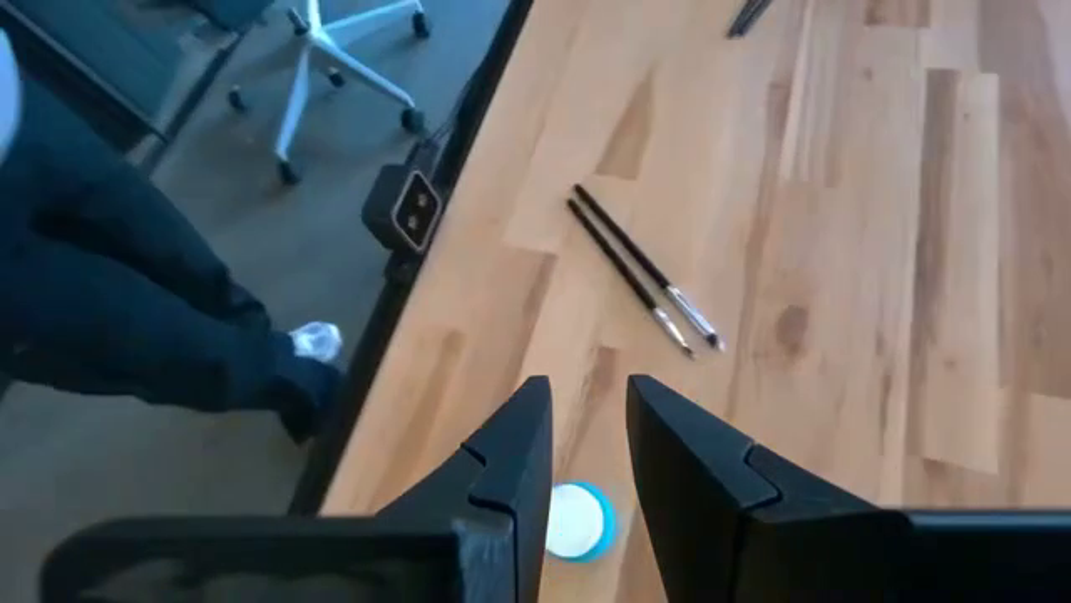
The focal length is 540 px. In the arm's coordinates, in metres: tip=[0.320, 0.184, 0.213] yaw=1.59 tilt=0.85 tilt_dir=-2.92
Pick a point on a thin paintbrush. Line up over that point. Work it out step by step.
Thin paintbrush: pixel (626, 273)
Going straight down, the gripper lands at: (650, 509)
Gap right in the picture ~ -0.004 m
Gap up in the picture ~ 0.144 m
Picture right, in the arm's axes = (cos(yaw), sin(yaw)) = (cos(1.59), sin(1.59)) = (-0.019, 1.000)
Picture up, in the arm's axes = (-sin(yaw), cos(yaw)) = (-1.000, -0.019)
Move = gap right * picture right + gap up * picture up = -0.004 * (-0.019, 1.000) + 0.144 * (-1.000, -0.019) = (-0.144, -0.007) m
New position = tip + move = (0.320, 0.184) + (-0.144, -0.007) = (0.176, 0.177) m
Distance to move = sqrt((-0.144)**2 + (-0.007)**2) = 0.144 m
Lined up before moving (within 0.02 m)? 0.144 >= 0.02, so no
